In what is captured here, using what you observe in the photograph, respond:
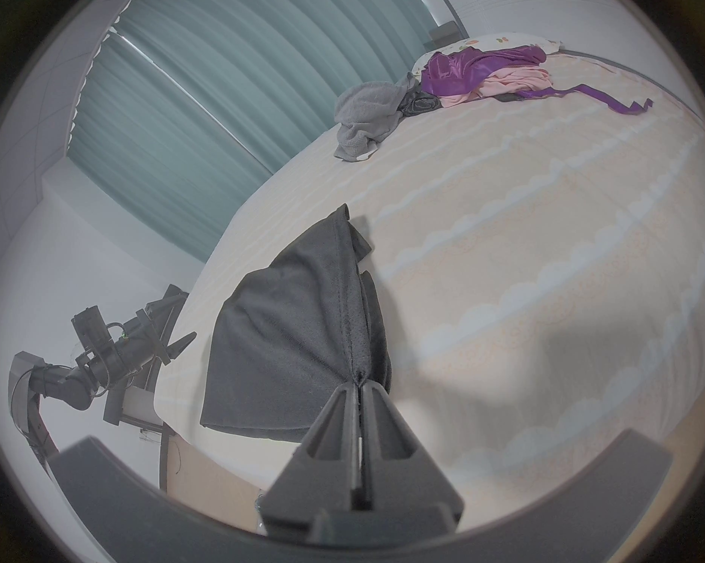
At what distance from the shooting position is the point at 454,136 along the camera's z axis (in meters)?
0.217

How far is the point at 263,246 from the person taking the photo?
409 mm

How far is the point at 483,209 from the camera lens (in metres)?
0.139

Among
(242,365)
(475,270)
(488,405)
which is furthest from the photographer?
(242,365)

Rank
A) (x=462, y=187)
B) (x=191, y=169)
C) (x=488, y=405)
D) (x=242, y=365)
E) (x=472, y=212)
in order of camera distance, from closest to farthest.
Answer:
(x=488, y=405) < (x=472, y=212) < (x=462, y=187) < (x=242, y=365) < (x=191, y=169)

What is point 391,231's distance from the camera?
192 mm

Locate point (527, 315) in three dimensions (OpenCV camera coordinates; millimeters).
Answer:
(99, 19, 86)

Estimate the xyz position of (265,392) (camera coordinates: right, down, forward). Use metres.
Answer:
(-0.082, 0.103, 0.158)

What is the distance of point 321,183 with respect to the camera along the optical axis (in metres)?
0.406

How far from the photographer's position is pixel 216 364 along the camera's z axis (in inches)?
9.13

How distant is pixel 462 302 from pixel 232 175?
6.371 feet

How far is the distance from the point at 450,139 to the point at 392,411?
1.037 ft

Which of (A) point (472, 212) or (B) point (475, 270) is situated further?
(A) point (472, 212)

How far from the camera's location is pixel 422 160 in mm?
227

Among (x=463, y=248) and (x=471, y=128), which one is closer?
(x=463, y=248)

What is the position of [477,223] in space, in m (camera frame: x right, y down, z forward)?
(0.100, -0.047, 0.137)

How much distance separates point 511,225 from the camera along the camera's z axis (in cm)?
11.8

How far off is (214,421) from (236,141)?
1783mm

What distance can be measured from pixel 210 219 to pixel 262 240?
190.8 cm

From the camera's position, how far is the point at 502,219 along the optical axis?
0.408 ft

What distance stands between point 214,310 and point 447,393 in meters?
0.507

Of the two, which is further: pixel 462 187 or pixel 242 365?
pixel 242 365

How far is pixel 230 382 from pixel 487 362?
0.842 feet
